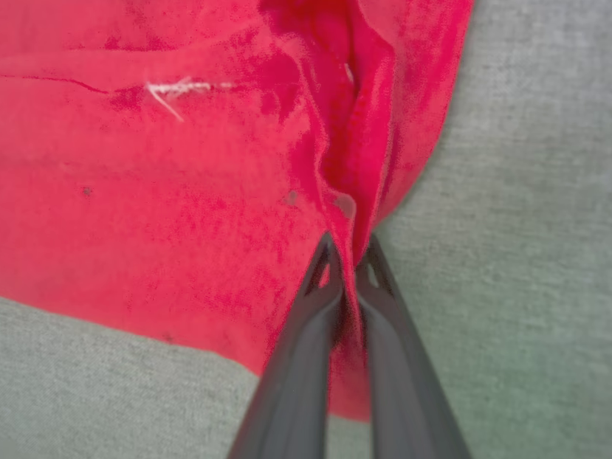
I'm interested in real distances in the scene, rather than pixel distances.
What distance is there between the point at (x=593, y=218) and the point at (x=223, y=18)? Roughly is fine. Approx. 12 centimeters
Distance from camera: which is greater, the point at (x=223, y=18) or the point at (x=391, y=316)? The point at (x=223, y=18)
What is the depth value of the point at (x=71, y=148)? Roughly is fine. Approx. 13 centimeters
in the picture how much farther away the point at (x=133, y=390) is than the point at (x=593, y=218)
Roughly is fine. Approx. 5 centimeters
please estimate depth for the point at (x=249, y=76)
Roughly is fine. Approx. 11 centimeters
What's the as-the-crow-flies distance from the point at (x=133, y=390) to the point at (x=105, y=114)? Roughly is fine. Approx. 10 centimeters
